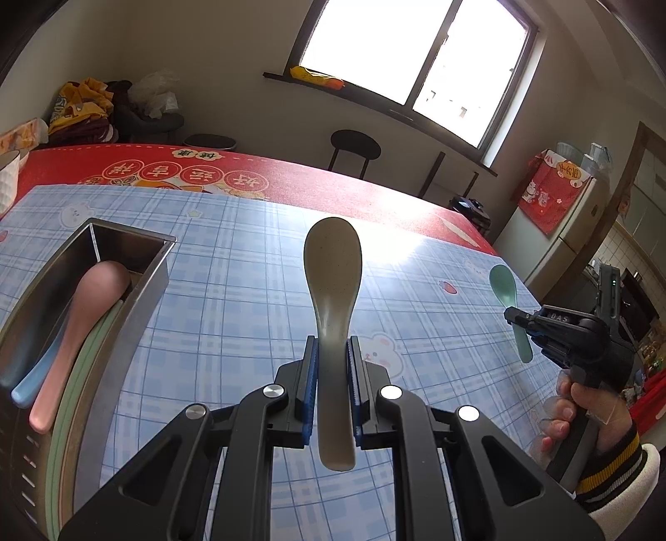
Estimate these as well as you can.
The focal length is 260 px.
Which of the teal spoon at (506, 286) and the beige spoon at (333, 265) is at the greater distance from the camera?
the teal spoon
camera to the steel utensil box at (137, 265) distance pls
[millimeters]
Maybe 165 millimeters.
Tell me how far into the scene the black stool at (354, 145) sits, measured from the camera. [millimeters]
About 1084 millimeters from the camera.
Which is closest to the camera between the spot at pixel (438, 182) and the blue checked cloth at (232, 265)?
the blue checked cloth at (232, 265)
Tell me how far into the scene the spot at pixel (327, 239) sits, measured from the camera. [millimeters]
The spot at pixel (327, 239) sits about 153 millimeters away.
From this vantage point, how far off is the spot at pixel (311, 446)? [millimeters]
Somewhere near 129 millimeters.
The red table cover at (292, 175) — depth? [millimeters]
Around 440 millimeters.
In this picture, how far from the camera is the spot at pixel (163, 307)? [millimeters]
Roughly 161 millimeters.
